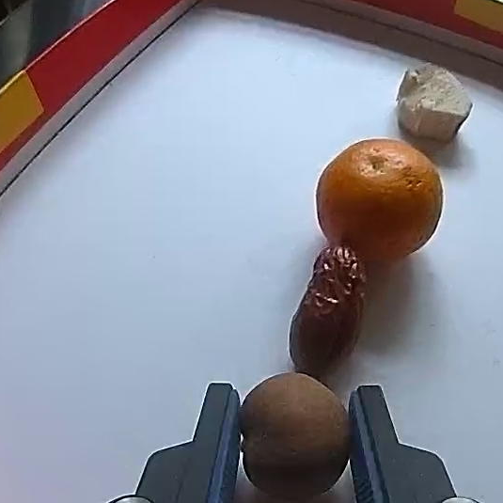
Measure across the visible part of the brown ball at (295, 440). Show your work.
Real size ≈ 2.7 cm
Opposite edges: (295, 371), (295, 498)
Apparent size = 498 − 371 = 127 px
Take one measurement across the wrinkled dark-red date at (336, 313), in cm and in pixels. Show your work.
Real size ≈ 1.5 cm
Opposite edges: (301, 300), (360, 323)
Apparent size = √((360 − 301)² + (323 − 300)²) = 63 px
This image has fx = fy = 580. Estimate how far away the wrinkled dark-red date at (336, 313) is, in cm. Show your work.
Depth = focal length × real size / apparent size = 580 × 1.5 / 63 = 13.8 cm
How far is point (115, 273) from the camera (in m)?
0.161
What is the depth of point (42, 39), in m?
0.241
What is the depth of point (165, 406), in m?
0.140
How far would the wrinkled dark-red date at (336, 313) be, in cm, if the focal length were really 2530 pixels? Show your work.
Depth = focal length × real size / apparent size = 2530 × 1.5 / 63 = 60.2 cm
